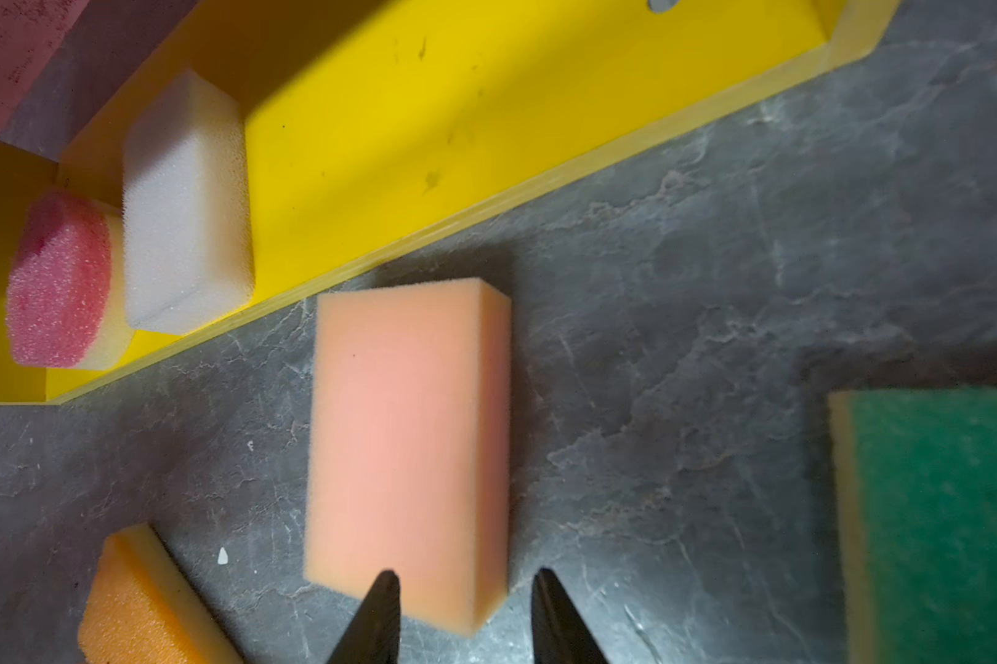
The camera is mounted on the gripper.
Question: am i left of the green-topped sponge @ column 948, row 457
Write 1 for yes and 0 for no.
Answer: 1

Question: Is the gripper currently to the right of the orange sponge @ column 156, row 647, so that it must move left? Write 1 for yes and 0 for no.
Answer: 1

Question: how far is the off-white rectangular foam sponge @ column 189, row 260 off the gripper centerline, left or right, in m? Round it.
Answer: 0.12 meters to the left

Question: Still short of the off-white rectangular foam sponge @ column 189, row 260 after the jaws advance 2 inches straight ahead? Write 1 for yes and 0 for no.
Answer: 1

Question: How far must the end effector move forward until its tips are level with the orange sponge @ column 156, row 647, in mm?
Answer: around 66 millimeters

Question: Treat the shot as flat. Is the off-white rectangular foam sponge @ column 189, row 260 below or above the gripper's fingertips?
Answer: above

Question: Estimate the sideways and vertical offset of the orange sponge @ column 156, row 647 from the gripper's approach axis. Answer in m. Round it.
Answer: 0.15 meters to the left; 0.13 meters down

